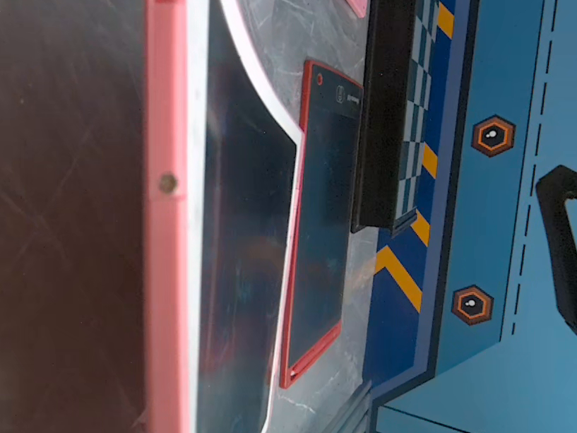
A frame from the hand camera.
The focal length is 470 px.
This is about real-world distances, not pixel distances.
1. Report the point-to-point distance between pixel (27,154) and pixel (315,304). Tell me briefly.
Roughly 12.0 inches.
2. Guess how far pixel (523,128) is from the lens. Tell me briefly.
Looks like 25.4 inches.
3. Give the depth of pixel (403,32) relative to the camera. Answer in a sentence.
I'd estimate 18.7 inches.
4. Compute the depth of pixel (315,304) in camera coordinates. Answer in a sentence.
Its depth is about 15.9 inches.
5. Depth reading at pixel (175,155)? Tell me briefly.
Looks like 2.3 inches.
